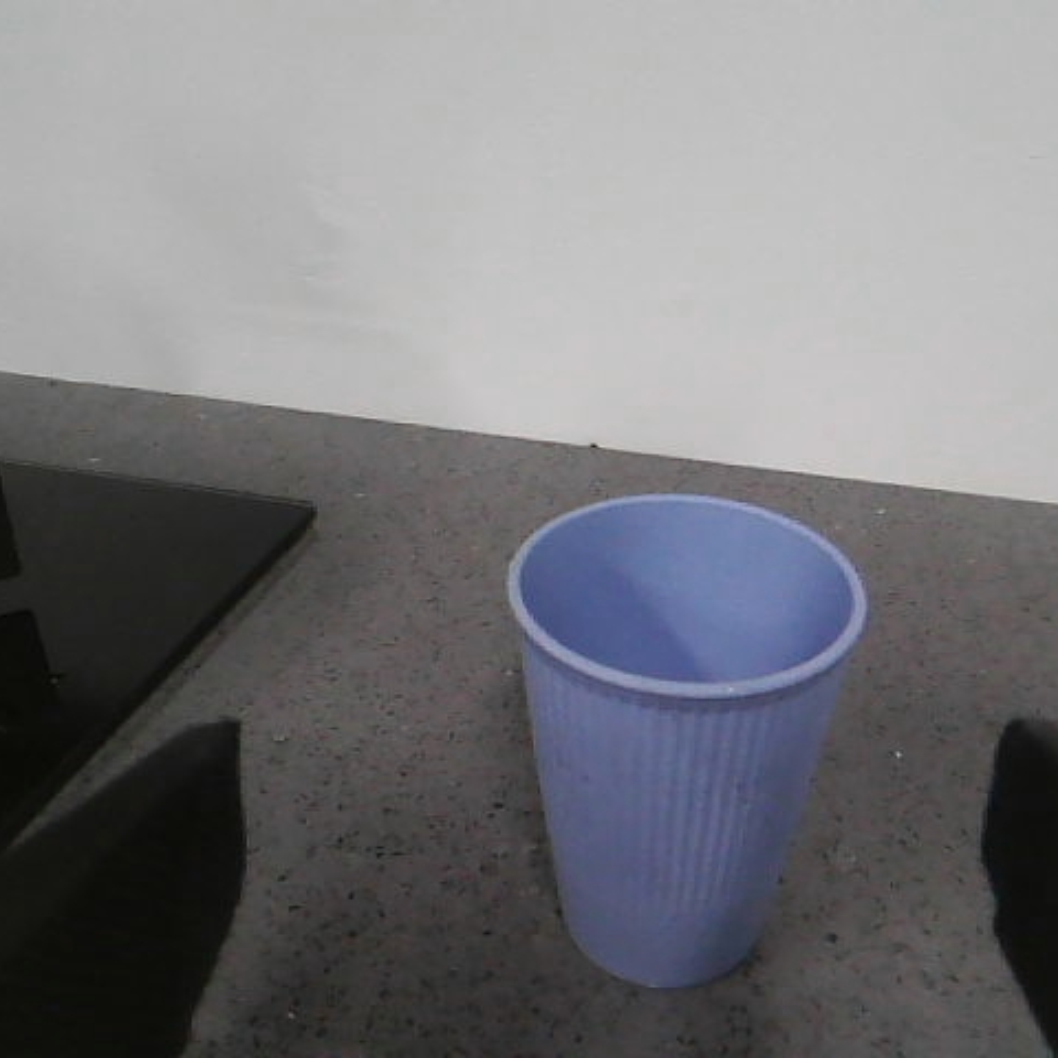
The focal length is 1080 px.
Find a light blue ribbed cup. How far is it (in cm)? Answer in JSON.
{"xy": [679, 730], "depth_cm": 22.0}
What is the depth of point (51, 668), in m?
0.370
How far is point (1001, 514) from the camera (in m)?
0.498
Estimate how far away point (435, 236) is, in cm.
50.8
